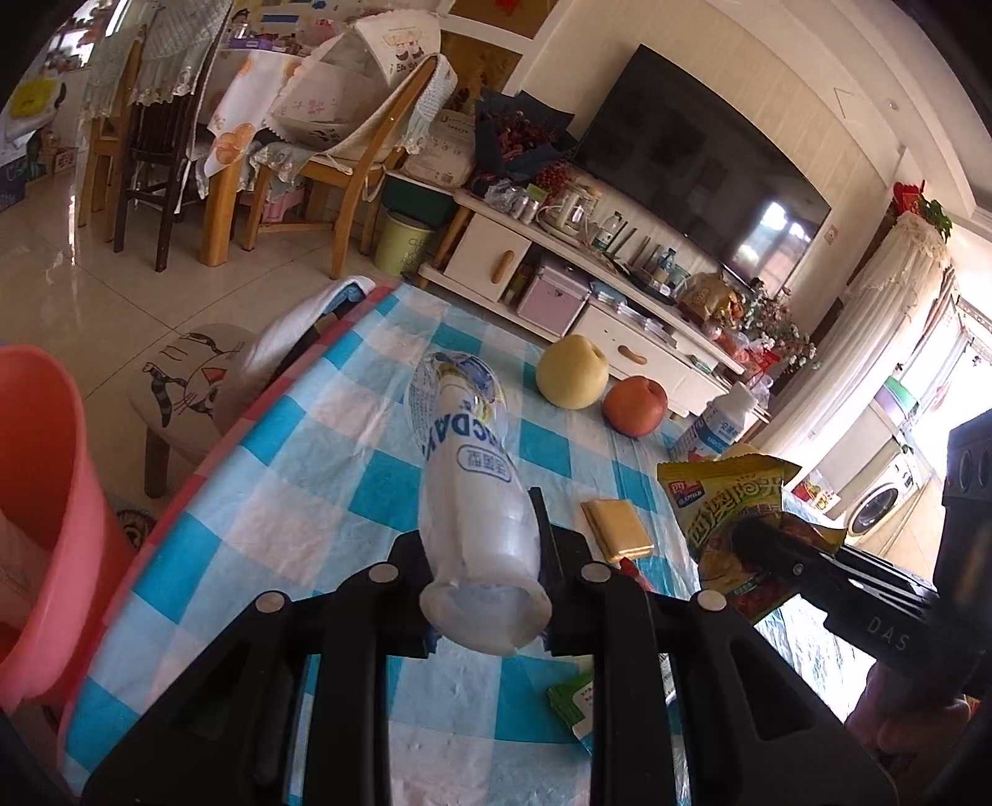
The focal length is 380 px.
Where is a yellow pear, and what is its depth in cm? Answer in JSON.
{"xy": [573, 367], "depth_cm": 38.4}
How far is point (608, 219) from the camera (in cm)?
142.8
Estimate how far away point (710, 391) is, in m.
1.553
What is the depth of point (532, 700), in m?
0.169
